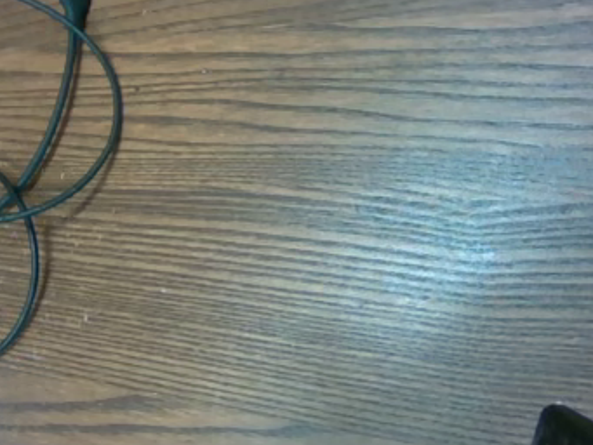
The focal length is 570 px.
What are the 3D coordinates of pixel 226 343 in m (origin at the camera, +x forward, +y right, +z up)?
(0.233, -0.029, -0.050)

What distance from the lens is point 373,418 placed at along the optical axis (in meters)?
0.213

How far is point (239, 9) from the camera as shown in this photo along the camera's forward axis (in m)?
0.250

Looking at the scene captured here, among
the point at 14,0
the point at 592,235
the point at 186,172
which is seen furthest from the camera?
the point at 14,0

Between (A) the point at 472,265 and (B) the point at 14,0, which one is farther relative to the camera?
(B) the point at 14,0

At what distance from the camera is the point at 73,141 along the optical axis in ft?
0.878

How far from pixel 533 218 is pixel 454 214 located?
27 millimetres

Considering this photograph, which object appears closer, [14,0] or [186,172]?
[186,172]

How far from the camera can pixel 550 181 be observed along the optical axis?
0.205 m

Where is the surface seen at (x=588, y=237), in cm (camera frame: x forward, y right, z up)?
(20.0, 10.0, -0.5)

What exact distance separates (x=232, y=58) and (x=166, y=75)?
0.109 ft

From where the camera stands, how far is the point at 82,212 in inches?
10.30

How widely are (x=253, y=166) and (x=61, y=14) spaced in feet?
0.427

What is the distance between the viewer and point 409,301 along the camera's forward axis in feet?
0.703

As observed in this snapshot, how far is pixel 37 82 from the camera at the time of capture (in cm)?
27.9

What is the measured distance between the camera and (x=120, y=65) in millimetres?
265

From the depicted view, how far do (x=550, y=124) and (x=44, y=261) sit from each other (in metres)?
0.227

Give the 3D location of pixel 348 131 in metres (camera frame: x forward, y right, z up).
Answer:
(0.229, 0.021, 0.037)

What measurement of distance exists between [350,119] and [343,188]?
2.8cm

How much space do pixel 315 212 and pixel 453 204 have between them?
5.3 centimetres

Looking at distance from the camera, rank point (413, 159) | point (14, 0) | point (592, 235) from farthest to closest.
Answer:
point (14, 0) > point (413, 159) > point (592, 235)

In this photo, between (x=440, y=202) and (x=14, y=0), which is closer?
(x=440, y=202)

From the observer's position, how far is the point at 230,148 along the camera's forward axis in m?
0.243
